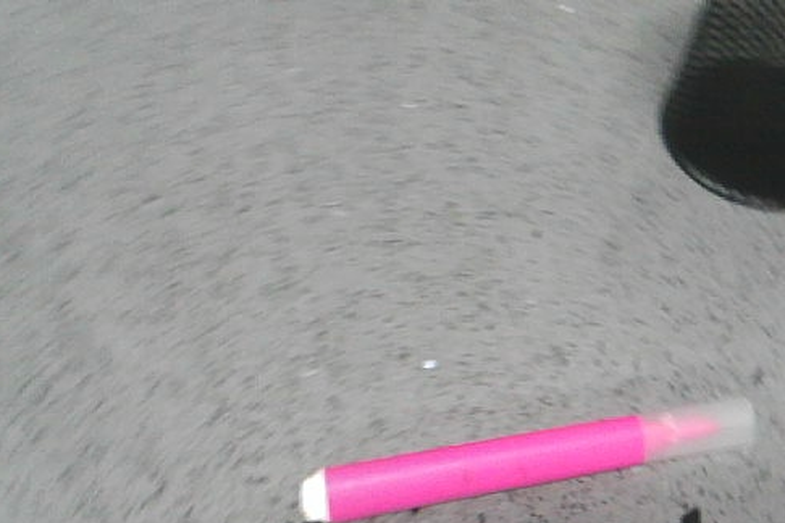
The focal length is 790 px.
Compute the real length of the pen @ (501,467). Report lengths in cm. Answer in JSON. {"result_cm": 13.6}
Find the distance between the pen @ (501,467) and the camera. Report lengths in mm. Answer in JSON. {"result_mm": 222}
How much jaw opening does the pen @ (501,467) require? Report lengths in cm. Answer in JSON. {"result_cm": 1.5}
